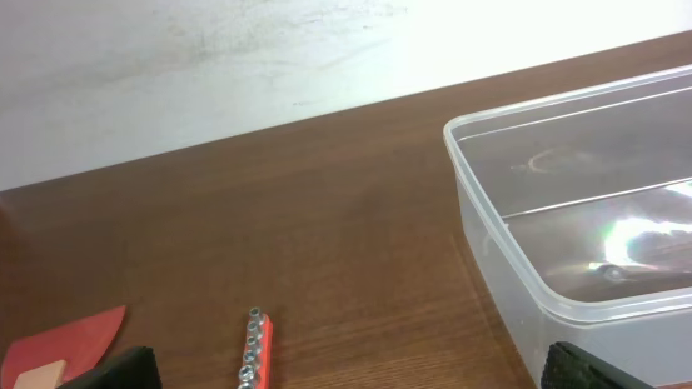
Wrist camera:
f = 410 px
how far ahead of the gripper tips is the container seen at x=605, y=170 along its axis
24.0 cm ahead.
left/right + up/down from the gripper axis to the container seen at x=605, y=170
You'd move 20.2 cm right and 3.3 cm down.
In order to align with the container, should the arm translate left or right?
Should be right.
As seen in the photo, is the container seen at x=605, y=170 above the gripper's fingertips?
Yes.
